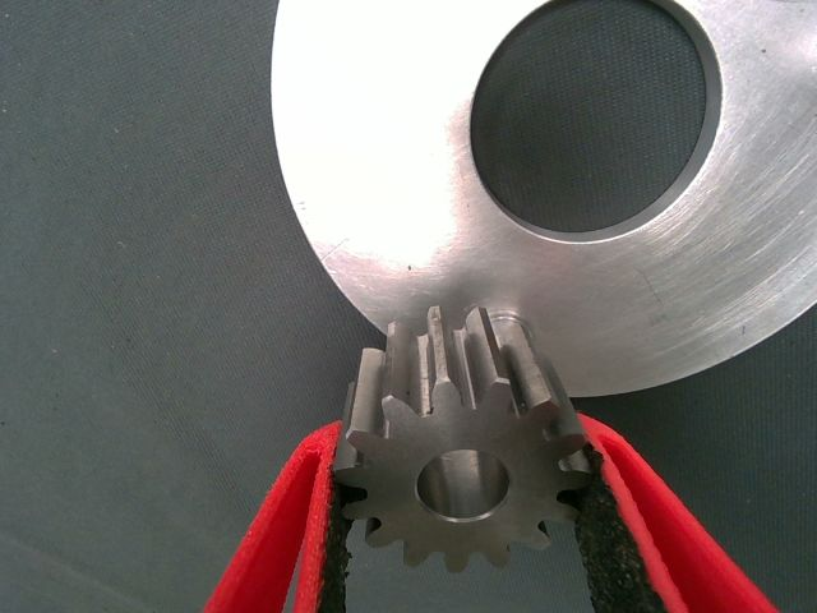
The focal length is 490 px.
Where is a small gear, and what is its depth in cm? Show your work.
Pixel: (461, 443)
Endpoints: (345, 417), (587, 463)
Apparent span = sqrt((587 - 345)**2 + (463 - 417)**2) = 246 px
Actual span ~ 4.0 cm
Depth = focal length * actual span / apparent span = 490 * 4.0 / 246 = 8.0 cm
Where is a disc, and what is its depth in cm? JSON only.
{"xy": [645, 300], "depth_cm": 11.6}
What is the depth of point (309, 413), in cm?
14.9
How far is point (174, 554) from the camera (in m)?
0.183
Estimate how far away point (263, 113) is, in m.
0.113
